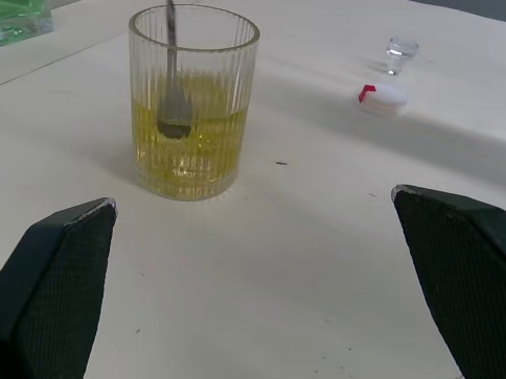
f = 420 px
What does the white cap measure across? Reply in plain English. To grasp the white cap, the gripper must open about 4.2 cm.
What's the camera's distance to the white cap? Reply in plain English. The white cap has a depth from the camera of 35.8 cm.
